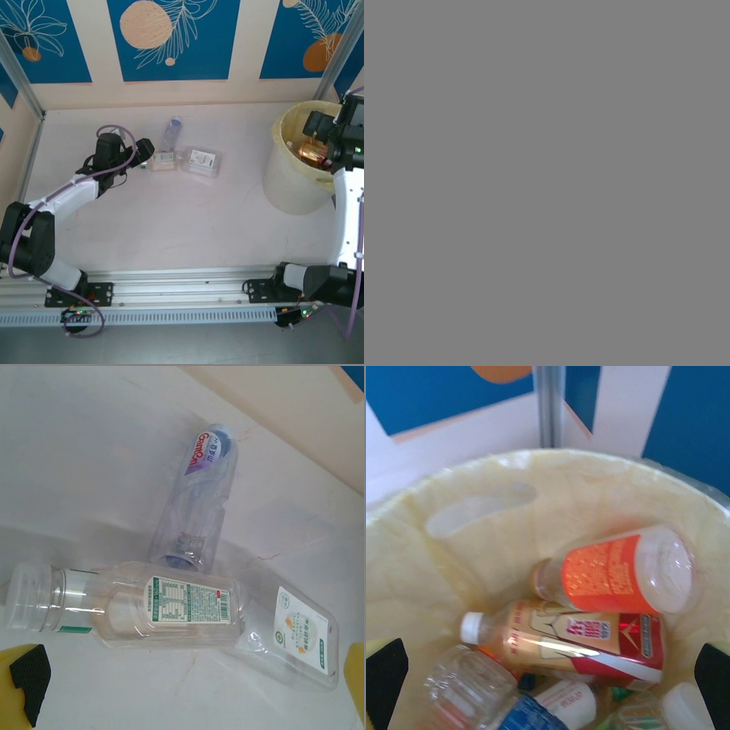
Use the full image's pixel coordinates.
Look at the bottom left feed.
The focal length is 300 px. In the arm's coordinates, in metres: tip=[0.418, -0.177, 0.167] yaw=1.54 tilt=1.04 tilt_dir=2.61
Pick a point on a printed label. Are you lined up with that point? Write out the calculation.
Printed label: pixel (173, 600)
Where the gripper would land if lowered vertically: (57, 668)
Offset right in the picture ≈ 0.052 m
Offset up in the picture ≈ 0.043 m
Picture right, in the arm's axes = (cos(yaw), sin(yaw)) = (cos(1.54), sin(1.54)) = (0.031, 1.000)
Picture up, in the arm's axes = (-sin(yaw), cos(yaw)) = (-1.000, 0.031)
Move = offset right · picture right + offset up · picture up = 0.052 · (0.031, 1.000) + 0.043 · (-1.000, 0.031) = (-0.041, 0.053) m
Goal = tip + move = (0.418, -0.177) + (-0.041, 0.053) = (0.377, -0.124) m
Length of the move = √((-0.041)² + 0.053²) = 0.067 m
Lined up (within 0.02 m)? 0.067 ≥ 0.02, so no
